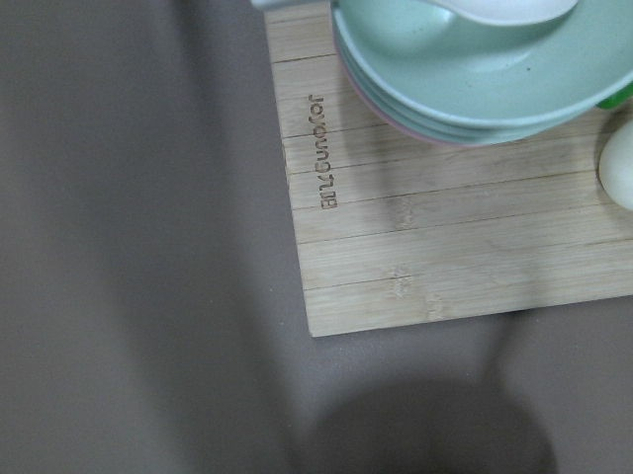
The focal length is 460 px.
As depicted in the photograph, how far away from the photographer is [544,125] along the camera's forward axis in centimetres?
18.3

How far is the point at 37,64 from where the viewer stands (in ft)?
0.956

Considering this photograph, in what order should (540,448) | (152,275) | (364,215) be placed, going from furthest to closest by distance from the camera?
1. (540,448)
2. (152,275)
3. (364,215)

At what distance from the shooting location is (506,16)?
201 millimetres

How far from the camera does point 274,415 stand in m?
0.328

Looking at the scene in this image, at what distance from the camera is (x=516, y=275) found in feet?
0.972

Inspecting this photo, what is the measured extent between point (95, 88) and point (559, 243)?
314 millimetres

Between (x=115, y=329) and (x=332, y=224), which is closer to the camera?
(x=332, y=224)

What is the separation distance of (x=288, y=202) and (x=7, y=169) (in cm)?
18.7

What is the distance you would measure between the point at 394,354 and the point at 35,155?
276mm

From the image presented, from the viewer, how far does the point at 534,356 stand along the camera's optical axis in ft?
1.058

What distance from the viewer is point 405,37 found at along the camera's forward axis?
0.726 feet

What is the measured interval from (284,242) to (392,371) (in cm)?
12.0

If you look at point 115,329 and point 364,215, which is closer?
point 364,215

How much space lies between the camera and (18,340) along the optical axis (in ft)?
1.046

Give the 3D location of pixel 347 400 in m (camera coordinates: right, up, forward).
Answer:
(0.021, -0.118, 0.327)

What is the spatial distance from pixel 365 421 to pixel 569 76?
0.254 m

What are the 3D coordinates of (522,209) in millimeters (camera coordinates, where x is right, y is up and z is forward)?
(130, 16, 290)

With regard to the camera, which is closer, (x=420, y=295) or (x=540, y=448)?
(x=420, y=295)

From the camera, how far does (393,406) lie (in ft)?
1.075

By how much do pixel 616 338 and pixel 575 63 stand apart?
22.0 cm

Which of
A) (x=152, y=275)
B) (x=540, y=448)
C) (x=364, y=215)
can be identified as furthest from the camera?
(x=540, y=448)

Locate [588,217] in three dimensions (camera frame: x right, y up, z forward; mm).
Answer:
(173, 11, 291)
